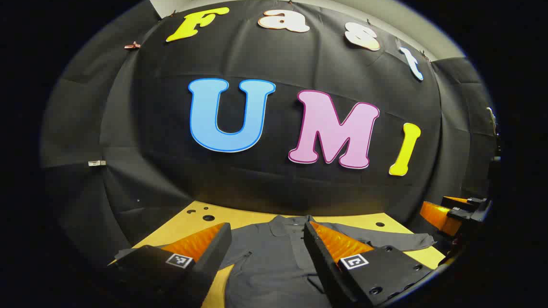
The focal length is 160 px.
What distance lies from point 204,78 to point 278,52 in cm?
31.8

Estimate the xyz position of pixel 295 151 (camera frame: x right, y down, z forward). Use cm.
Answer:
(8.0, -1.2, 57.1)

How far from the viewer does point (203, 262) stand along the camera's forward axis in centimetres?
7.0

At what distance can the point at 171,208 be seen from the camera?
63.7 cm

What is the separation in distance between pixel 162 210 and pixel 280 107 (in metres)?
0.810

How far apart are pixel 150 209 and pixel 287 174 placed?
736 mm

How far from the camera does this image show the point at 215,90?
51.0 cm

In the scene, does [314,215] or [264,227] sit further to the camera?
[314,215]

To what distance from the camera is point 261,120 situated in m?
0.543

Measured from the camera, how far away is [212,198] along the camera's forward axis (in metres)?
0.686

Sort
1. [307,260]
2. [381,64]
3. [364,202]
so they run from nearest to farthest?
[307,260], [381,64], [364,202]

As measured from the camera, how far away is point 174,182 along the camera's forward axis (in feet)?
2.100

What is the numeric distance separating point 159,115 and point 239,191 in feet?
1.756

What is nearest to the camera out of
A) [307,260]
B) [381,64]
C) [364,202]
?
[307,260]

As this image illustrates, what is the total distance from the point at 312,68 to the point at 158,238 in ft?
3.004

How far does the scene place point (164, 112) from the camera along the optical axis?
20.61 inches

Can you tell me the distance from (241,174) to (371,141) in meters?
0.566

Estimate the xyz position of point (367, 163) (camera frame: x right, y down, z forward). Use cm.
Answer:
(40.7, 4.3, 58.1)

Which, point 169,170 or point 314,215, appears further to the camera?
point 314,215

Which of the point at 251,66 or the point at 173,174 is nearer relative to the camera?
the point at 251,66

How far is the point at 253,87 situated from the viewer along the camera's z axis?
1.696ft

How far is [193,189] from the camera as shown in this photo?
664 millimetres

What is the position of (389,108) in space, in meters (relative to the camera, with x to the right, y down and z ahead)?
(0.518, -0.232, 0.525)
